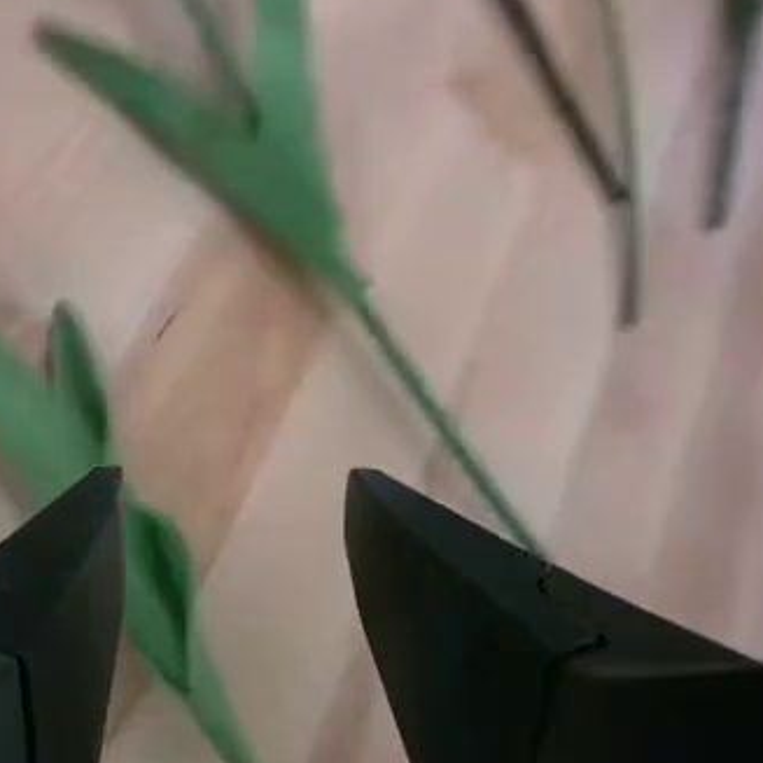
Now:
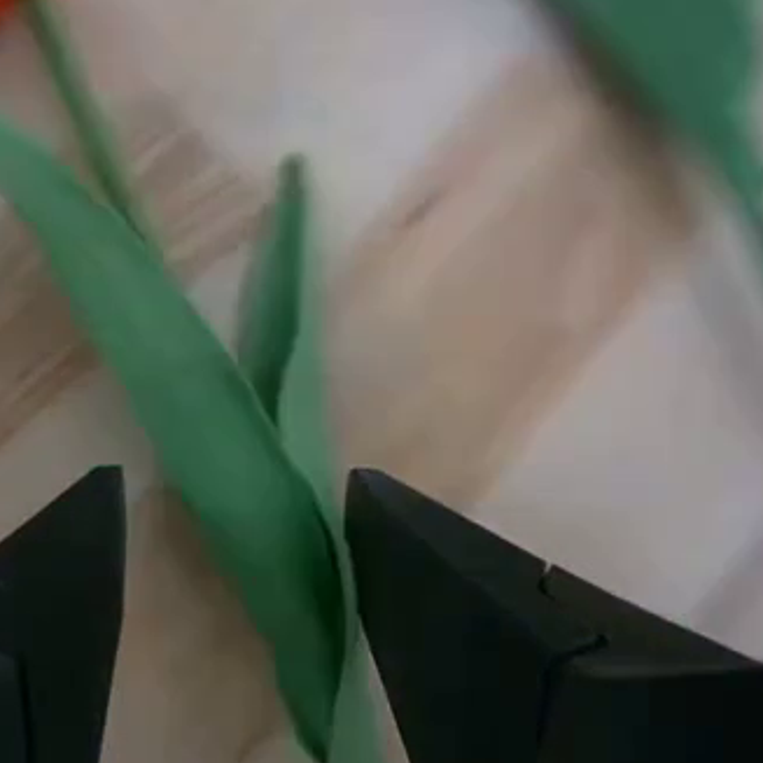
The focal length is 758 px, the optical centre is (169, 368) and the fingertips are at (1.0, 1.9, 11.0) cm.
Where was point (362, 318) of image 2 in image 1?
[140, 403]
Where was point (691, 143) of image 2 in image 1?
[315, 266]
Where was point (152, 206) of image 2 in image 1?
[1, 340]
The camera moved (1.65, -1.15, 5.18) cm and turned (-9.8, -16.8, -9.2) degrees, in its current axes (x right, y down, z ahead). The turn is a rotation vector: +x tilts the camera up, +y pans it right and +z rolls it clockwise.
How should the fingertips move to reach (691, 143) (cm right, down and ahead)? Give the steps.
Same point in image 1: (315, 266)
Lens distortion: too large to triangulate
Depth ≈ 15.5 cm
Right of the camera ≈ 10.8 cm
Down from the camera ≈ -4.7 cm
From the fingertips = (right, down, depth) − fingertips = (10.8, -4.7, 15.5) − (1.0, 1.9, 11.0) = (9.8, -6.6, 4.5) cm
Would closing now pinch that exact spot? no
